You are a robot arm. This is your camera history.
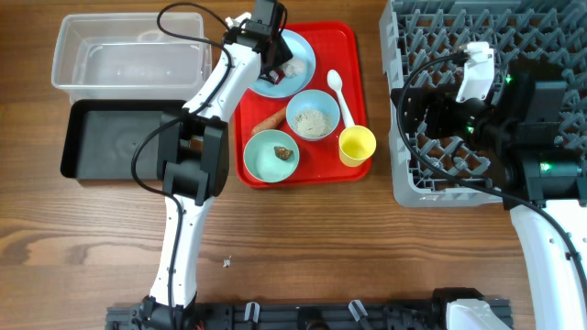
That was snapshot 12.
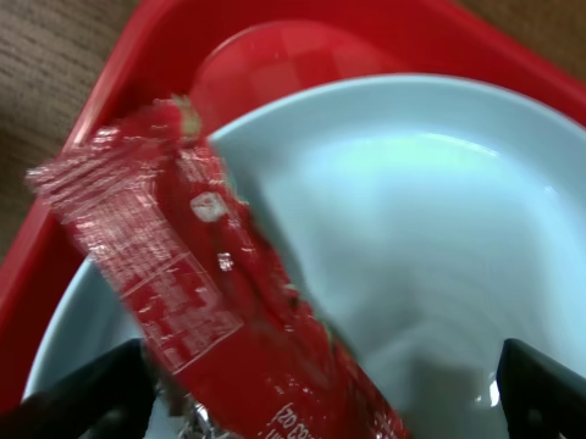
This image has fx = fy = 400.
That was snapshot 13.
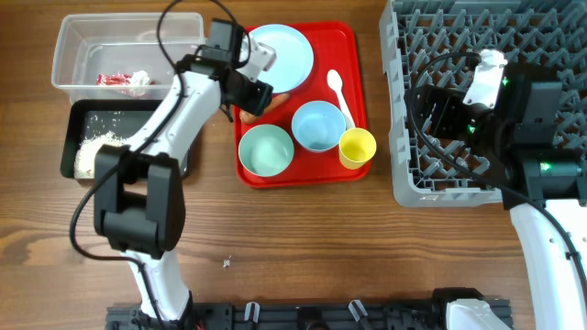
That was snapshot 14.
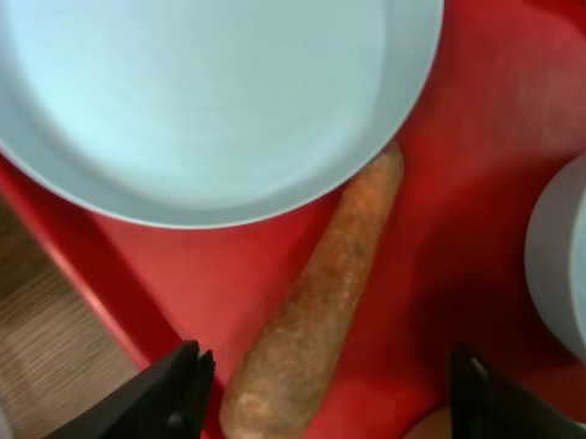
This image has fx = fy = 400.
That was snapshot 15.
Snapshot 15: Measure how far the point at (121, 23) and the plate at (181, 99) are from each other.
distance from the point at (121, 23) to the plate at (181, 99) is roughly 1.5 inches
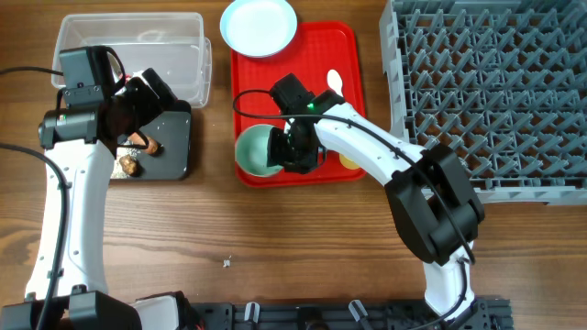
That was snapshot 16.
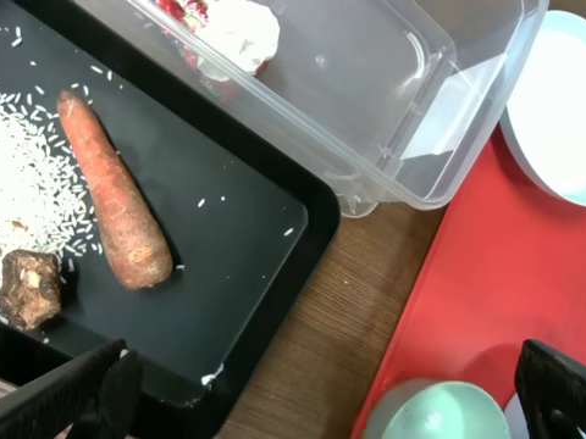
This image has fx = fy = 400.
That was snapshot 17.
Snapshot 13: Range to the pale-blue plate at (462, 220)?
The camera is separated from the pale-blue plate at (462, 220) by 4.5 inches.
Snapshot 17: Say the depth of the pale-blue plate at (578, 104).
Seen from the camera, the pale-blue plate at (578, 104) lies at a depth of 14.5 inches.
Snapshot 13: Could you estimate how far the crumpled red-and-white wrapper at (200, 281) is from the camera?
Looking through the camera, the crumpled red-and-white wrapper at (200, 281) is about 3.3 inches away.
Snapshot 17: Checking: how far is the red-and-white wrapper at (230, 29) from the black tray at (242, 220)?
The distance from the red-and-white wrapper at (230, 29) to the black tray at (242, 220) is 4.9 inches.
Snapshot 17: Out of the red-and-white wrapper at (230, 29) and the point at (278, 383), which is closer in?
Of the two, the red-and-white wrapper at (230, 29) and the point at (278, 383), the one nearest the camera is the red-and-white wrapper at (230, 29).
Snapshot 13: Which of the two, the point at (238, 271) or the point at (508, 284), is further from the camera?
Between the point at (238, 271) and the point at (508, 284), the object deeper in the scene is the point at (508, 284).
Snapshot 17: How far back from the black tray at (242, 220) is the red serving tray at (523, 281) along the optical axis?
Along the optical axis, the red serving tray at (523, 281) is offset behind the black tray at (242, 220) by 2.6 inches.
